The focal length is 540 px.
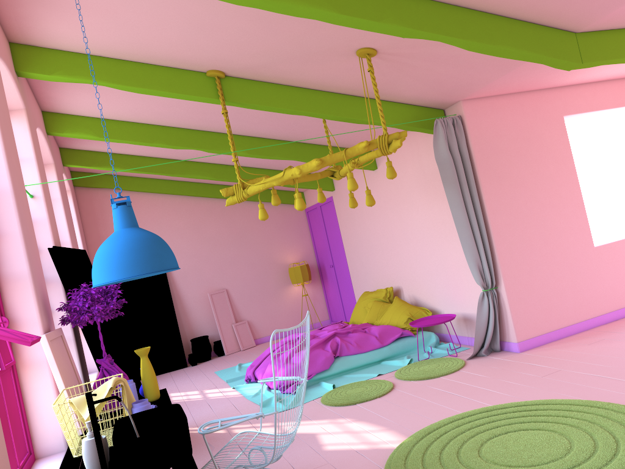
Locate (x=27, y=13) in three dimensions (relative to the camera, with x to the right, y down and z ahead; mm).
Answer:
(-2367, -1882, 4490)

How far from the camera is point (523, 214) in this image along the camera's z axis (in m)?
6.30

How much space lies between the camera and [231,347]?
1080cm

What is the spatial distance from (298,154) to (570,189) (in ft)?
12.0

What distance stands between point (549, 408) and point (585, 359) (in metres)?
1.48

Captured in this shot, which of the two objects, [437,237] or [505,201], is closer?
[505,201]

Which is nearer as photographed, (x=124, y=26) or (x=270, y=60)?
(x=124, y=26)

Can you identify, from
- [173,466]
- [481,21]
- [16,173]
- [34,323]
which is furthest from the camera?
[481,21]

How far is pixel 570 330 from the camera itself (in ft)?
20.8

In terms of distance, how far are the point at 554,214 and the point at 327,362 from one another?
329cm

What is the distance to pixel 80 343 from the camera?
554cm

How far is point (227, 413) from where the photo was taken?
20.8 feet

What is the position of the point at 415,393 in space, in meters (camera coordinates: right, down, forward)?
(1.04, 1.54, 5.45)

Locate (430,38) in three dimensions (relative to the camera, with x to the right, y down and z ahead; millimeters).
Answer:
(910, -1561, 4173)

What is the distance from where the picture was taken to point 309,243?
11.8 meters

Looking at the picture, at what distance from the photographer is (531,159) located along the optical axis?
640 centimetres

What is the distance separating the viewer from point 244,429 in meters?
5.55

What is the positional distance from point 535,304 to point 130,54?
201 inches

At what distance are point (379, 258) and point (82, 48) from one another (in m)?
5.46

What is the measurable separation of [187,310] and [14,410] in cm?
759

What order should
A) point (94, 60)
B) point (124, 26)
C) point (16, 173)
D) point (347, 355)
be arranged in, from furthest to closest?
1. point (347, 355)
2. point (94, 60)
3. point (124, 26)
4. point (16, 173)

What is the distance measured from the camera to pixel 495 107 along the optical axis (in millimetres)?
6310
